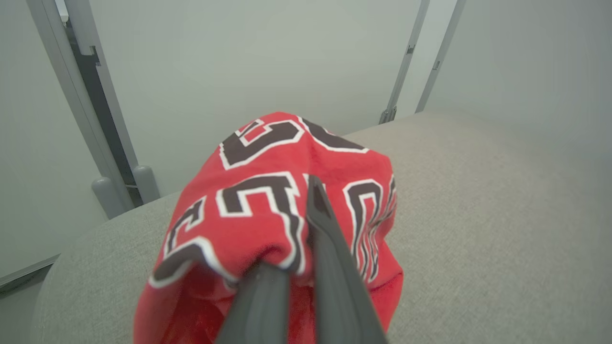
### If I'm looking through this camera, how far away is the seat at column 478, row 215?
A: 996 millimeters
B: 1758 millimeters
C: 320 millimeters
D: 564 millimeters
C

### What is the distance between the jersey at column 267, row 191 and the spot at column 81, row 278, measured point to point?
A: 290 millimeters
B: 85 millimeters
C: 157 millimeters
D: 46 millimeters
A

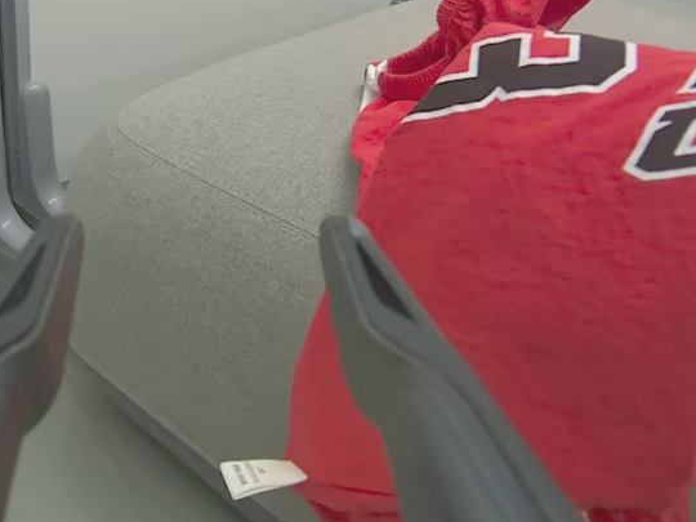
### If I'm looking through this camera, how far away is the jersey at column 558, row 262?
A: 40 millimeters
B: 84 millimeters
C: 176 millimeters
C

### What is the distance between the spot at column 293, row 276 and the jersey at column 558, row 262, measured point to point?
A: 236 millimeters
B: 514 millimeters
A

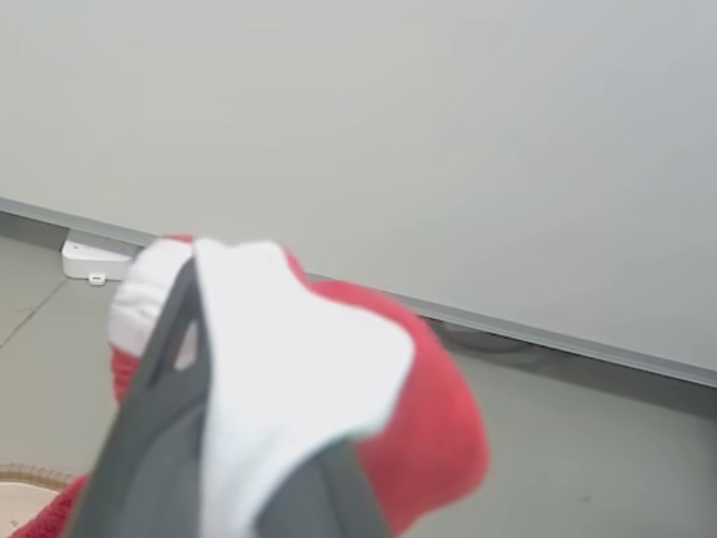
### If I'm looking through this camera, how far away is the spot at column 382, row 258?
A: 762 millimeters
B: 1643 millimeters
A

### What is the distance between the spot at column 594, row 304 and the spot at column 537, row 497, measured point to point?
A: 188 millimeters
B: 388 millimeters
A

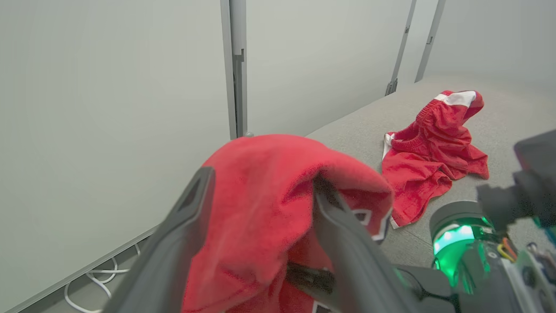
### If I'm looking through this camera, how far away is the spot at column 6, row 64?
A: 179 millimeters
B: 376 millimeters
B

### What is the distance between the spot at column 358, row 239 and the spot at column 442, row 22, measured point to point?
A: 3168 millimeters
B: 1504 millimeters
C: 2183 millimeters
B

